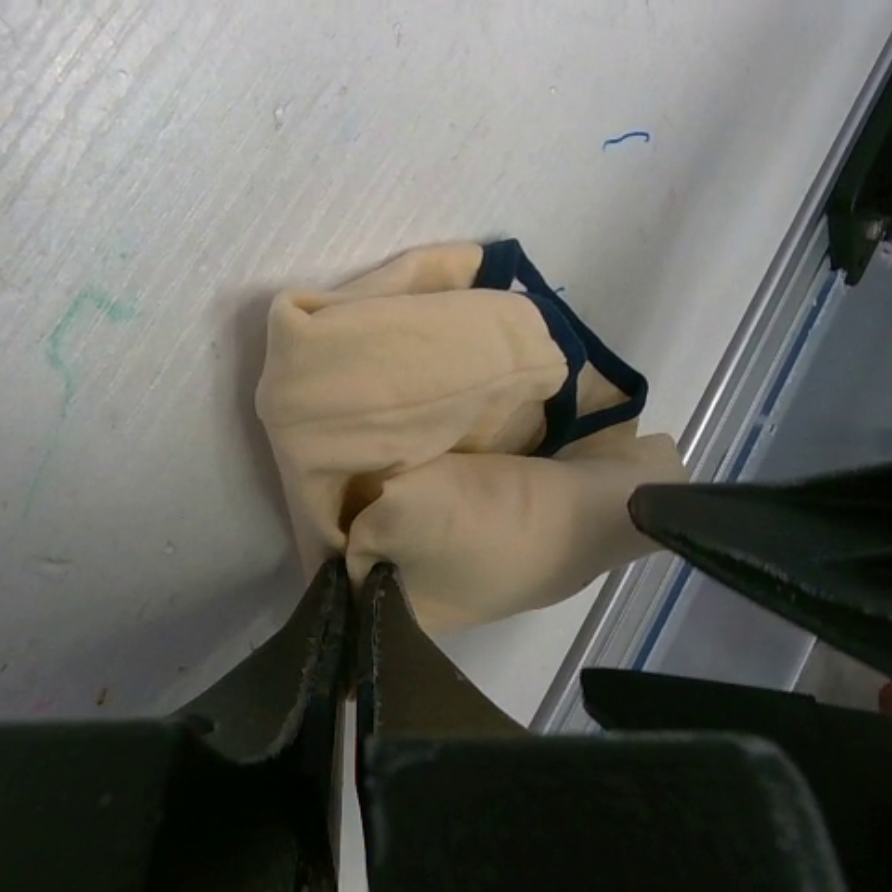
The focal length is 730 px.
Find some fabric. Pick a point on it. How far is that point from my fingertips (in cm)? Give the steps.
Where the fingertips would meet: at (364, 571), depth ≈ 14.8 cm
Fabric: at (448, 417), depth ≈ 14.3 cm
Ahead = object depth - fingertip depth = 14.3 - 14.8 = -0.5 cm
Right of the fingertips ≈ 1.7 cm
Down from the fingertips ≈ -3.1 cm
Straight-line distance = √(ahead² + right² + down²) = √((-0.5)² + 1.7² + (-3.1)²) = 3.6 cm
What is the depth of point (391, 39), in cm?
12.5
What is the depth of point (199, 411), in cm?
12.1
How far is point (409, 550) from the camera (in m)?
0.139
